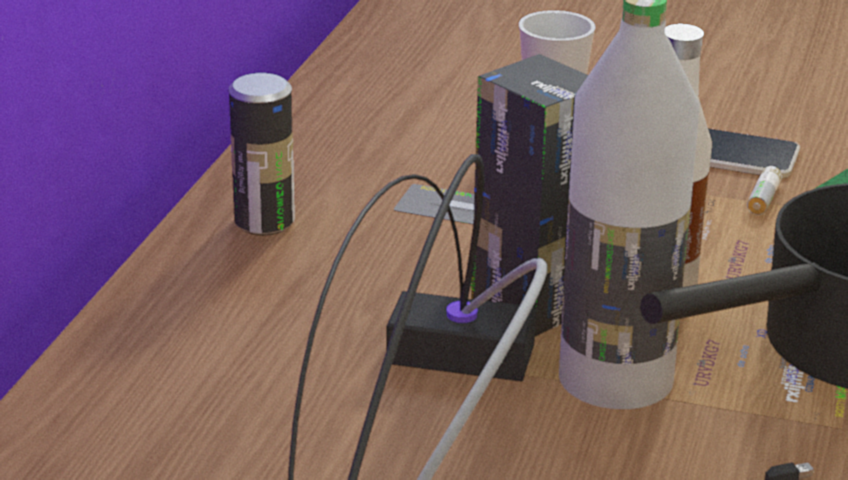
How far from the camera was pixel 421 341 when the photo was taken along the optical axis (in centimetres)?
141.5

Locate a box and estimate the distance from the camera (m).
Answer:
(525, 179), 1.416 m

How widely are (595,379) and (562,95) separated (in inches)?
8.43

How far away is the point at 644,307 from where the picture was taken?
1.295 m

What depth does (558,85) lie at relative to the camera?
140.6 cm

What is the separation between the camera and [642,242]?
1.316m

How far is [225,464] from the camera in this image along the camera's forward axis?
51.89 inches

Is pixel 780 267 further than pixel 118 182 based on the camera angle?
No

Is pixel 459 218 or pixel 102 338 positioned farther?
pixel 459 218

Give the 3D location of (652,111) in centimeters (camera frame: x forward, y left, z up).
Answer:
(127.2, -15.7, 8.8)

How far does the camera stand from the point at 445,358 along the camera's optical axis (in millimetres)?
1418

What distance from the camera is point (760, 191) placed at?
1.657 m

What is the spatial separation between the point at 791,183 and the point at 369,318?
45.7cm

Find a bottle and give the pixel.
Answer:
[627, 214]

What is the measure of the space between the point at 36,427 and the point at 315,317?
0.413 meters

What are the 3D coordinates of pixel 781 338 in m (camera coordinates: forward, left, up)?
(1.446, -0.279, -0.077)

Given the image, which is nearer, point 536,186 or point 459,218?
point 536,186

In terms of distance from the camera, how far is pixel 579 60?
1.742m

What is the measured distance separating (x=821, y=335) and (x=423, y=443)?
1.040 ft
